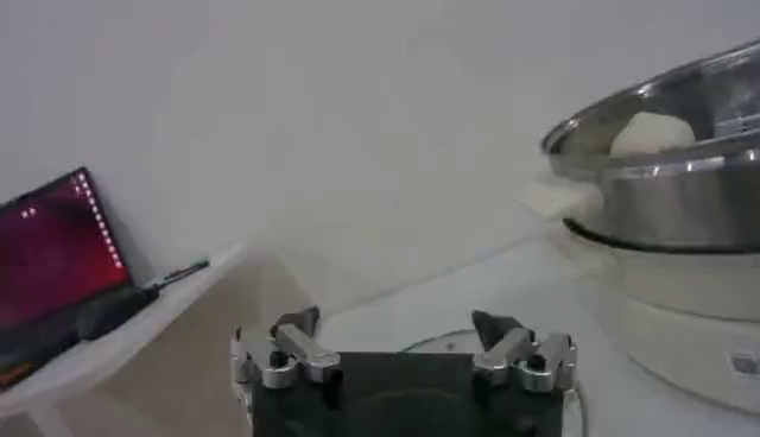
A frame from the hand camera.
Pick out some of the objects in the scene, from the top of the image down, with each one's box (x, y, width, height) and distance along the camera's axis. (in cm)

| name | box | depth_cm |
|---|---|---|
| white electric steamer pot | [522, 43, 238, 370] | 25.8 |
| black laptop | [0, 167, 133, 221] | 76.9 |

